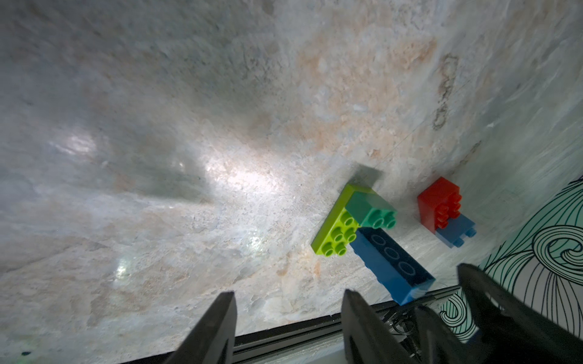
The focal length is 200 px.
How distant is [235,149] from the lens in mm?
106

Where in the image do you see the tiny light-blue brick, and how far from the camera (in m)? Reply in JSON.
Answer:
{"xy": [454, 233], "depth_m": 0.217}

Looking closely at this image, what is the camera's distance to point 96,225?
0.098m

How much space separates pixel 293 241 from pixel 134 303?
114 mm

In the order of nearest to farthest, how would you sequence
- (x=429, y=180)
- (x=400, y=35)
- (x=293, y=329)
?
(x=400, y=35)
(x=429, y=180)
(x=293, y=329)

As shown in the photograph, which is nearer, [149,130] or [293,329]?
[149,130]

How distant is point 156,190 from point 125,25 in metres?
0.062

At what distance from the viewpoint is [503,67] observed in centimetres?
15.7

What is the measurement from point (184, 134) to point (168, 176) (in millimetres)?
22

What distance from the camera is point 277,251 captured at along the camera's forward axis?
0.543 feet

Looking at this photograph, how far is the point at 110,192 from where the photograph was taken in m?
0.093

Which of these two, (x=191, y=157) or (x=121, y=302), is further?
(x=121, y=302)

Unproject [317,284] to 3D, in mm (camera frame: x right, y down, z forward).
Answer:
(33, 103, 227)

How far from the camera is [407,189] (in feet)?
0.643

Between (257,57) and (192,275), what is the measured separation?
0.134 meters

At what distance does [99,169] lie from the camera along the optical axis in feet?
0.282

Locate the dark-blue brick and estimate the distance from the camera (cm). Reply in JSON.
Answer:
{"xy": [391, 267], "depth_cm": 15.7}

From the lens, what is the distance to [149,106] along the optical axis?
0.082 m

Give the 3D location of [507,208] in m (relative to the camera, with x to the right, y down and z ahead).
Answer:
(0.398, 0.039, 0.369)
